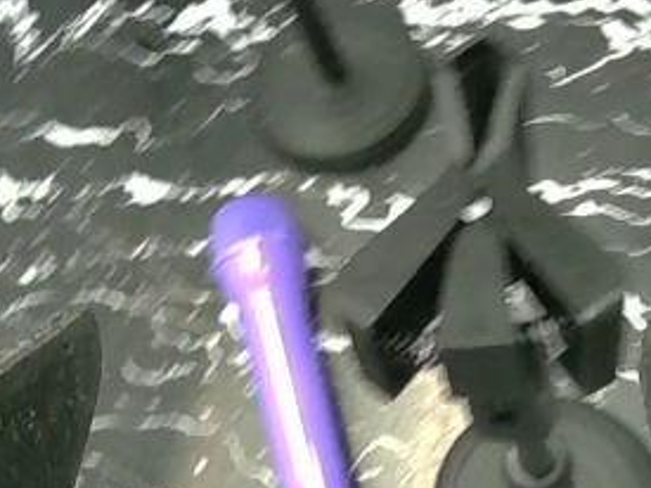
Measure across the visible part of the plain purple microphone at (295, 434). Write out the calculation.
Physical size: about 3.5 cm
Edges: (268, 441), (340, 425)
Apparent size = sqrt((340 - 268)^2 + (441 - 425)^2) = 74 px
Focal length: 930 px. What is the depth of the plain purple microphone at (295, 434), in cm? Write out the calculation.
Distance from the camera = focal length * physical size / apparent size = 930 * 3.5 / 74 = 44.0 cm
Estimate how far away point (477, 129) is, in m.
0.18
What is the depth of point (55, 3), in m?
0.63
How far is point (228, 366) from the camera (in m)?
0.50
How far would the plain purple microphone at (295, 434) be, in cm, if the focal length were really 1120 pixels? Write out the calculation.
Distance from the camera = focal length * physical size / apparent size = 1120 * 3.5 / 74 = 53.0 cm
